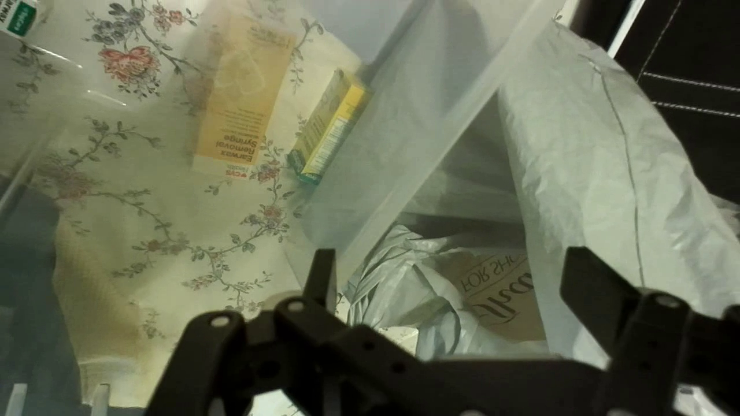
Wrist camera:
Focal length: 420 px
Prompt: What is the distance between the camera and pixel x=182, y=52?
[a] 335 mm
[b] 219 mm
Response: a

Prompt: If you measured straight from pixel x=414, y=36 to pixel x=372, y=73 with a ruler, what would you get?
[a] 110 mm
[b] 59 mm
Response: b

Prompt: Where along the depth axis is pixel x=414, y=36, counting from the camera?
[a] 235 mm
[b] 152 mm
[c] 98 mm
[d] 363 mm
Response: d

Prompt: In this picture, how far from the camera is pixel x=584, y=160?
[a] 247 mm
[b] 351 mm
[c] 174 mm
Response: a

